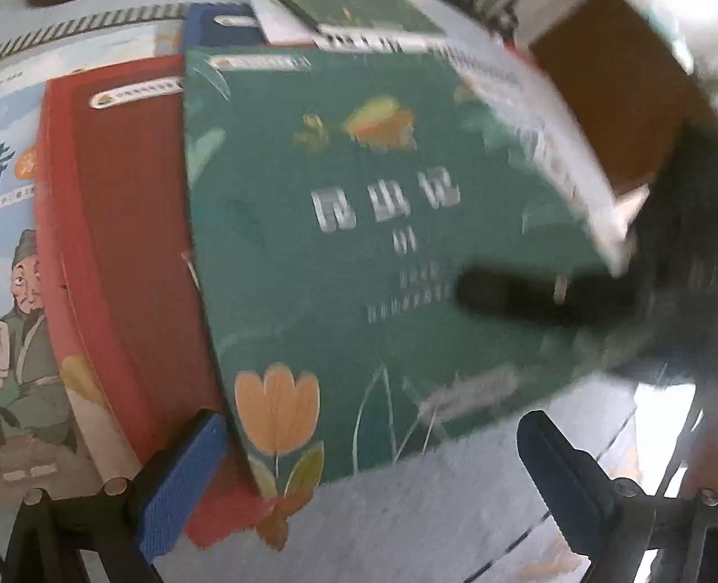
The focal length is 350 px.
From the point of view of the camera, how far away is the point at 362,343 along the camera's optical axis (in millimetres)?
126

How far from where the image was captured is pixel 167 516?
6.3 cm

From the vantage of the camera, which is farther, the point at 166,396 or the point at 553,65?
the point at 553,65

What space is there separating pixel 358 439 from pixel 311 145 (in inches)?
5.04

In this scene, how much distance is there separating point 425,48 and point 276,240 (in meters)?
0.278

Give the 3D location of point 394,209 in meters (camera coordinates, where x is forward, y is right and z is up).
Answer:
(0.148, 0.015, 0.036)

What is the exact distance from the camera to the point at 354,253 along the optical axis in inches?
5.40

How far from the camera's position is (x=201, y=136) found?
0.438ft

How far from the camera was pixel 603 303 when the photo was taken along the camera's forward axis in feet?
0.320

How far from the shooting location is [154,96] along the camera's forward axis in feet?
0.423

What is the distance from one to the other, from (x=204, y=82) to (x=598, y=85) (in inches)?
23.94

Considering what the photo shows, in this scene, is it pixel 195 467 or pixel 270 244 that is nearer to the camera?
pixel 195 467

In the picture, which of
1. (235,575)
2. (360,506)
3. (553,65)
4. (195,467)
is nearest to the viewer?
(195,467)

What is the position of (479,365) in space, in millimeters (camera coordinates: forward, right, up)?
(128, 47, -29)

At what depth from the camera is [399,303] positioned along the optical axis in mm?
131

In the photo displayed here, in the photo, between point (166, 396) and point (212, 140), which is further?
point (212, 140)

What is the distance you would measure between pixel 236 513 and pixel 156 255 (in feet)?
0.350

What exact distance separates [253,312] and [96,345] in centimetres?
6.2

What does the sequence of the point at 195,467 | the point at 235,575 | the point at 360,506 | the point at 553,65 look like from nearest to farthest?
the point at 195,467 < the point at 235,575 < the point at 360,506 < the point at 553,65

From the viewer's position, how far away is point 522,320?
124 mm

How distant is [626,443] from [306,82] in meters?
0.444

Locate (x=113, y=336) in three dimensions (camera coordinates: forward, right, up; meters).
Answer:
(0.101, -0.088, -0.014)

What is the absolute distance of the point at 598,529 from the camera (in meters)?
0.048
